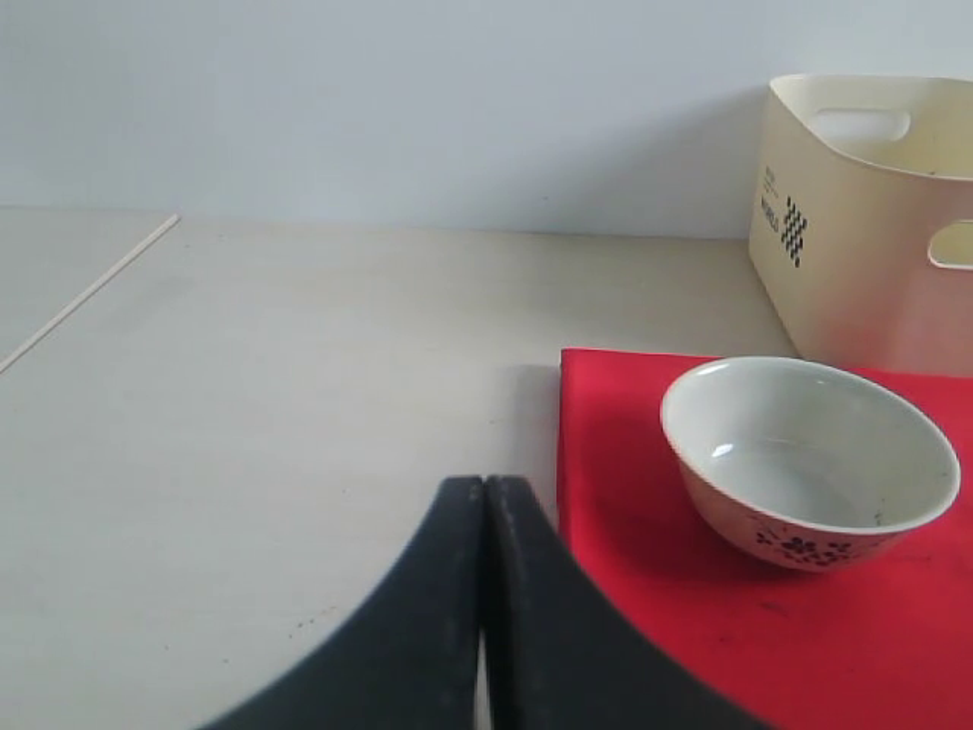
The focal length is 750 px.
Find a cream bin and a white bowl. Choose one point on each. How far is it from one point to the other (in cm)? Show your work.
Cream bin: at (876, 230), depth: about 33.4 cm
White bowl: at (806, 455), depth: about 30.3 cm
Gap across the image: about 10.4 cm
Depth gap = 33.4 - 30.3 = 3.1 cm
Straight-line distance = sqrt(gap across the image^2 + depth gap^2) = sqrt(10.4^2 + 3.1^2) = 10.9 cm
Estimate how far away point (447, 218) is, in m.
0.531
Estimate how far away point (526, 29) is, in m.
0.456
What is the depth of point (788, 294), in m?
0.402
